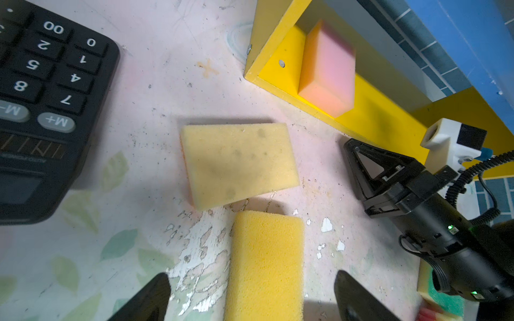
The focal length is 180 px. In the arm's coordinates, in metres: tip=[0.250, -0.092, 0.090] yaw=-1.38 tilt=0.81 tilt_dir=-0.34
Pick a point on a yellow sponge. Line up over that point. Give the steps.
Yellow sponge: at (265, 291)
Spot straight below the gripper: (205, 252)
Error right in the picture: about 0.046 m
Error up in the picture: about -0.029 m
Picture right, in the arm's axes = (cos(yaw), sin(yaw)) = (cos(-1.38), sin(-1.38)) = (0.190, -0.982)
Picture up, in the arm's axes = (-sin(yaw), cos(yaw)) = (0.982, 0.190)
Move = error right * picture right + error up * picture up = 0.046 * (0.190, -0.982) + (-0.029) * (0.982, 0.190) = (-0.020, -0.051) m
New position = tip + move = (0.250, -0.092) + (-0.020, -0.051) = (0.230, -0.143) m
Length of the move = sqrt((-0.020)^2 + (-0.051)^2) = 0.055 m
Lined up already (within 0.02 m)? 0.055 >= 0.02, so no
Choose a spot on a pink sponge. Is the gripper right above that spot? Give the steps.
Pink sponge: at (327, 76)
Spot straight below the gripper: (205, 252)
Error right in the picture: about 0.128 m
Error up in the picture: about 0.187 m
Picture right, in the arm's axes = (cos(yaw), sin(yaw)) = (cos(-1.38), sin(-1.38)) = (0.190, -0.982)
Picture up, in the arm's axes = (-sin(yaw), cos(yaw)) = (0.982, 0.190)
Move = error right * picture right + error up * picture up = 0.128 * (0.190, -0.982) + 0.187 * (0.982, 0.190) = (0.208, -0.090) m
New position = tip + move = (0.250, -0.092) + (0.208, -0.090) = (0.458, -0.182) m
Length of the move = sqrt(0.208^2 + (-0.090)^2) = 0.227 m
Lined up (within 0.02 m)? 0.227 >= 0.02, so no
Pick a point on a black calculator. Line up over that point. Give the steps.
Black calculator: at (57, 59)
Spot straight below the gripper: (205, 252)
Error right in the picture: about -0.114 m
Error up in the picture: about 0.132 m
Picture right, in the arm's axes = (cos(yaw), sin(yaw)) = (cos(-1.38), sin(-1.38)) = (0.190, -0.982)
Picture up, in the arm's axes = (-sin(yaw), cos(yaw)) = (0.982, 0.190)
Move = error right * picture right + error up * picture up = -0.114 * (0.190, -0.982) + 0.132 * (0.982, 0.190) = (0.108, 0.137) m
New position = tip + move = (0.250, -0.092) + (0.108, 0.137) = (0.358, 0.045) m
Length of the move = sqrt(0.108^2 + 0.137^2) = 0.174 m
Lined up already (within 0.02 m)? 0.174 >= 0.02, so no
